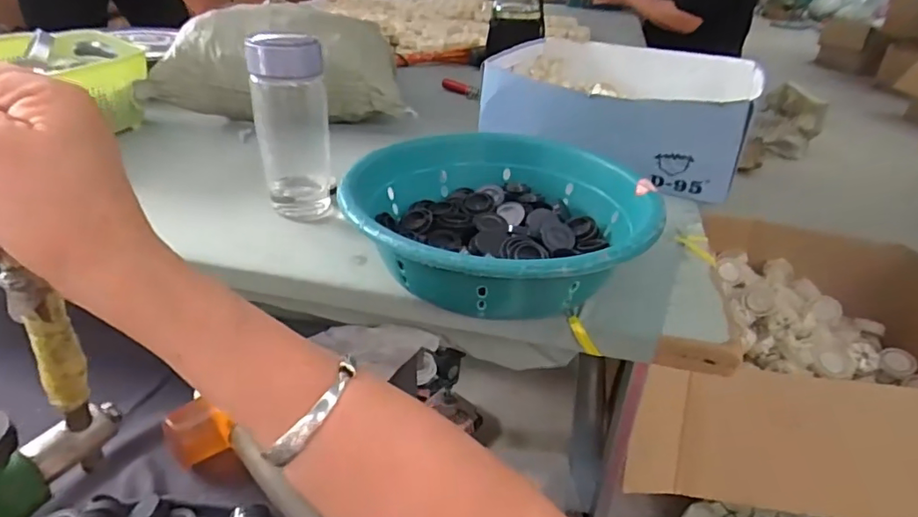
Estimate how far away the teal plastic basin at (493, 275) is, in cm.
46.6
